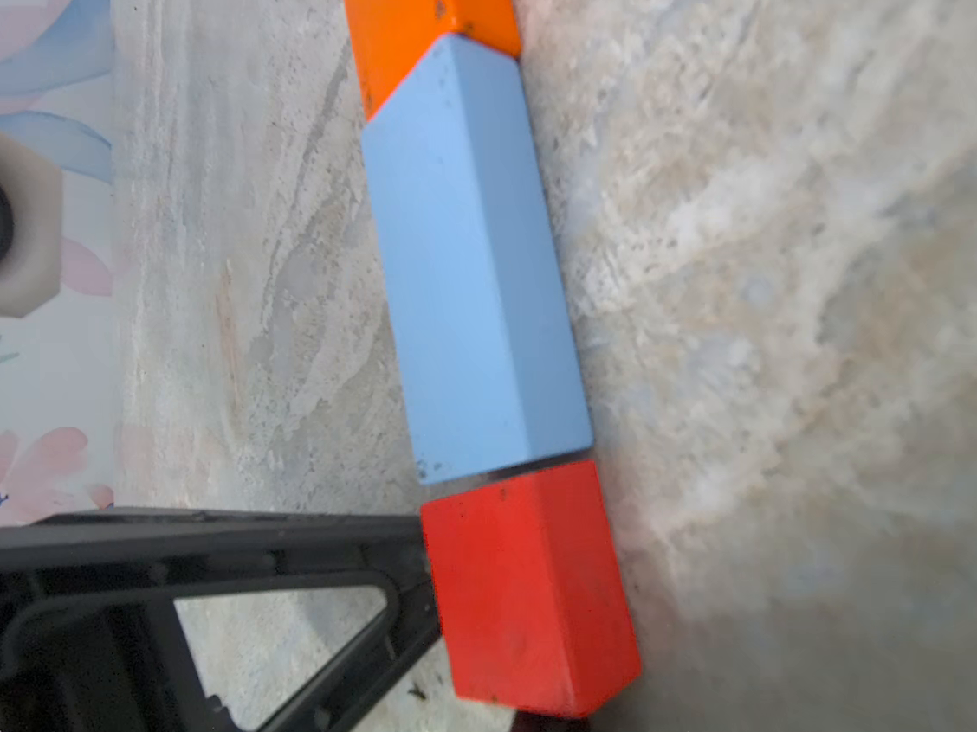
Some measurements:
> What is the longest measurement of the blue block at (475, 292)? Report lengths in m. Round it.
0.06 m
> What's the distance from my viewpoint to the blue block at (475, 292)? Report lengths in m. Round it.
0.08 m
